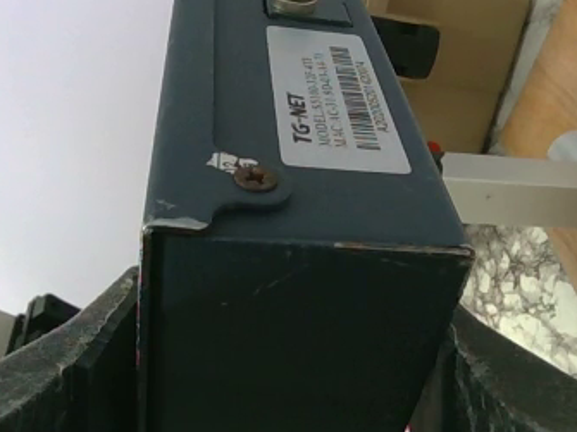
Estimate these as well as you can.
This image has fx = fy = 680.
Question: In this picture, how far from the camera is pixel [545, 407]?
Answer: around 0.07 m

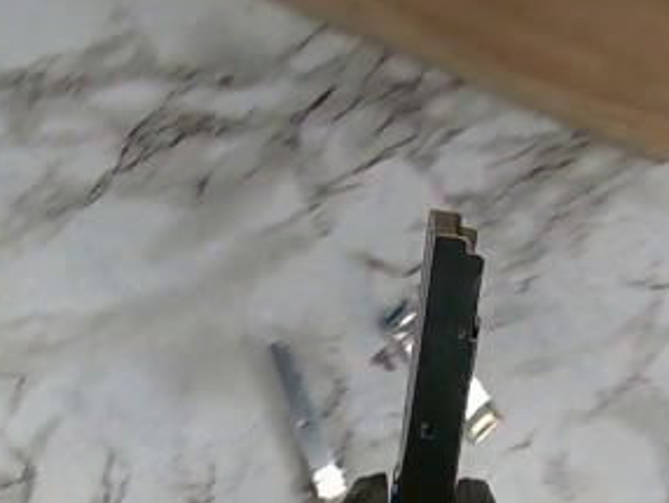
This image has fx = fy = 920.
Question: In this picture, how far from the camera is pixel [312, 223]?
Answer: around 0.33 m

